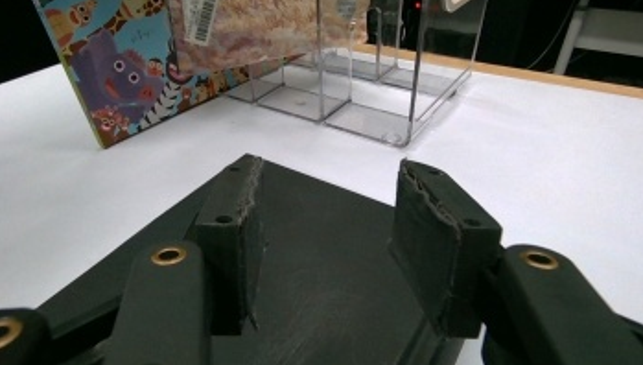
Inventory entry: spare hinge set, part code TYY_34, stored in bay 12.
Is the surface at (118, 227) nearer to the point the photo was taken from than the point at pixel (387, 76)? Yes.
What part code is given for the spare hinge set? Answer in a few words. TYY_34
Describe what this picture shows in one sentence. Two black gripper jaws are held over a dark flat object on a white surface, with a clear plastic organizer and colourful illustrated covers behind.
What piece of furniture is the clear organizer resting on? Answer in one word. Table
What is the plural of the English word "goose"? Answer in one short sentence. The plural of "goose" is "geese".
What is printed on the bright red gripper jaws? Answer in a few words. The jaws are black, not red.
